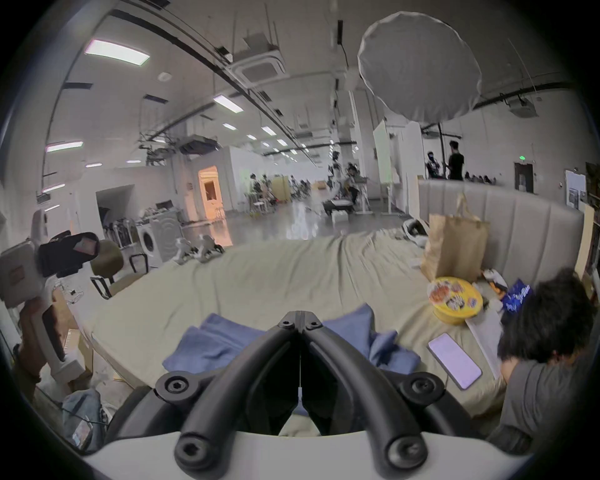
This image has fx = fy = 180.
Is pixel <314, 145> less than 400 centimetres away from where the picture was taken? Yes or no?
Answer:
no
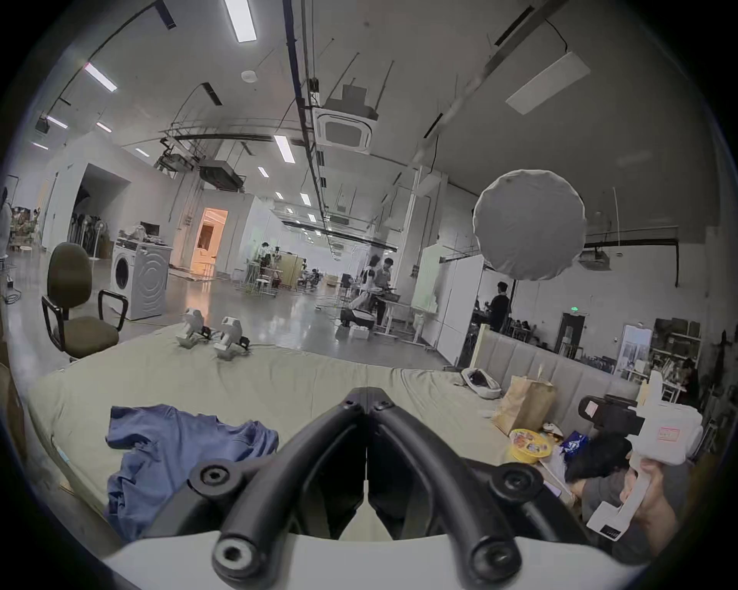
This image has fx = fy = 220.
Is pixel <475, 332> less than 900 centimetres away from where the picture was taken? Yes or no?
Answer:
yes
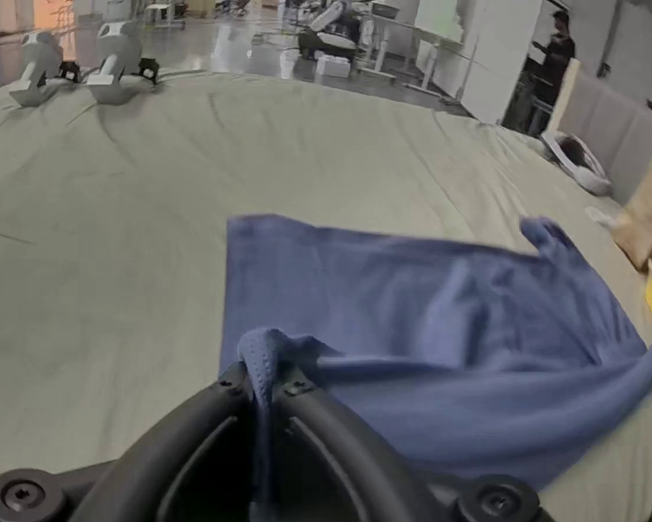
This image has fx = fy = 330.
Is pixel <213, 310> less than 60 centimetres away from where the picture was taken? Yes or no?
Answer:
yes
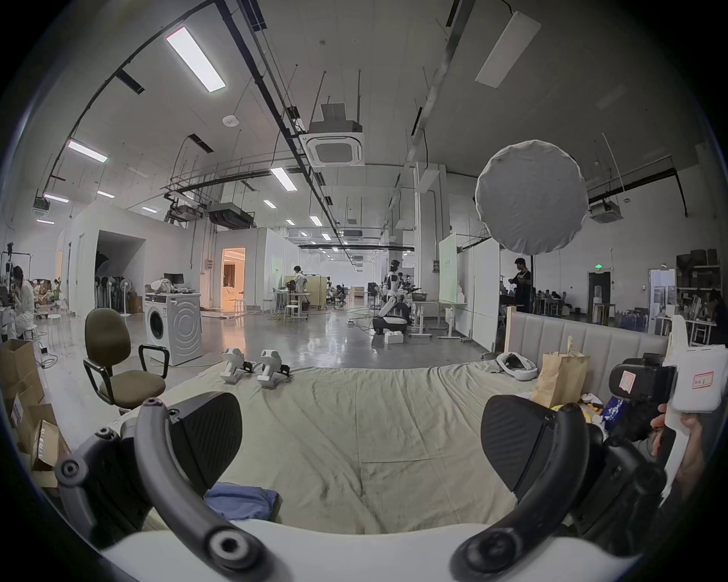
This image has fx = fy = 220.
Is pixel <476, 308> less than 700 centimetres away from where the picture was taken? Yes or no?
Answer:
yes
